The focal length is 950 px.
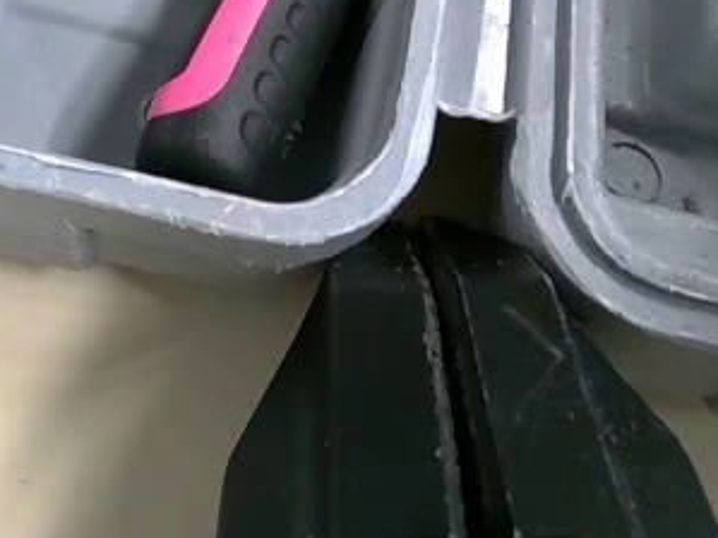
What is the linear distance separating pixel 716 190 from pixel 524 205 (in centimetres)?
3.9

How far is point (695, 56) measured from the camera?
0.347 feet

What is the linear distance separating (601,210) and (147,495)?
0.157 ft

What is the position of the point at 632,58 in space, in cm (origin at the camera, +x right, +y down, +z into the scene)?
(3.3, -2.5, 11.2)

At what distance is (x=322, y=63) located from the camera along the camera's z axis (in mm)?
90

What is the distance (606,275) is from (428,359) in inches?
0.78

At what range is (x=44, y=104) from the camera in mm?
93

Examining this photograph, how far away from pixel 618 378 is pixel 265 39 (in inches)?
1.63

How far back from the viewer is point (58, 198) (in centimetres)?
7.3

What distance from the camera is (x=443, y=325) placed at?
7.8cm

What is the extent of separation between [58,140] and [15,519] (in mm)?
35

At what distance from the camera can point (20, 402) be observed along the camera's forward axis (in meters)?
0.088

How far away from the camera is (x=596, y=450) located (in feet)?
0.207

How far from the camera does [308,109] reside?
0.297 feet

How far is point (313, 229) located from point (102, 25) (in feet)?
0.128

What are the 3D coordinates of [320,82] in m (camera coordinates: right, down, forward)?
(-0.004, -0.018, 0.092)

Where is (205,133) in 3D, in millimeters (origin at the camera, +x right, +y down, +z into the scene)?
(-13, -11, 80)

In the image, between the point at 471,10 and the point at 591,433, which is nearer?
the point at 591,433

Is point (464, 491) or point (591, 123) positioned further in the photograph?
point (591, 123)

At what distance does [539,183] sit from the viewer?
0.082 meters

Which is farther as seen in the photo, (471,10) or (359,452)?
(471,10)
